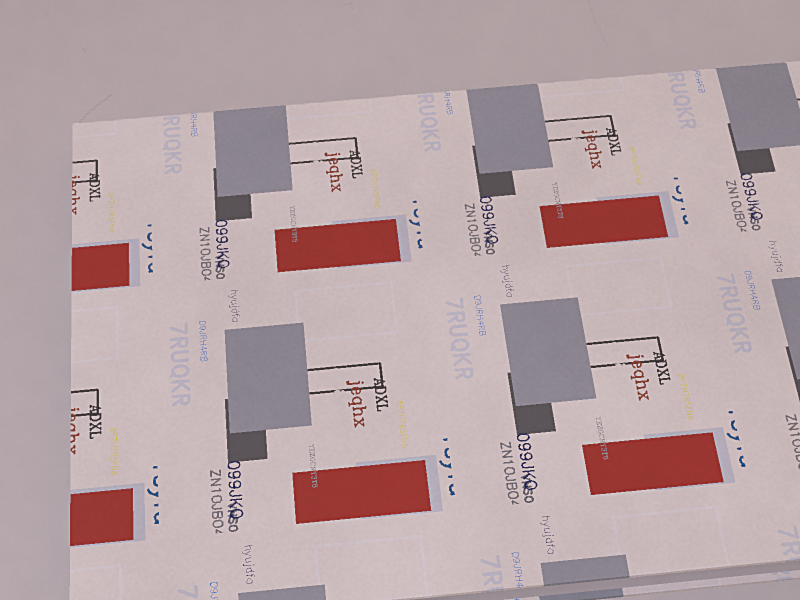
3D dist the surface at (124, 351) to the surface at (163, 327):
0.9 cm.
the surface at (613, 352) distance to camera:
32.2 cm.
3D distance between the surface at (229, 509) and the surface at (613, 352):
8.4 cm.
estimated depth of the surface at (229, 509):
30.5 cm.
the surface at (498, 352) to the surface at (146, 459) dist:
7.4 cm.
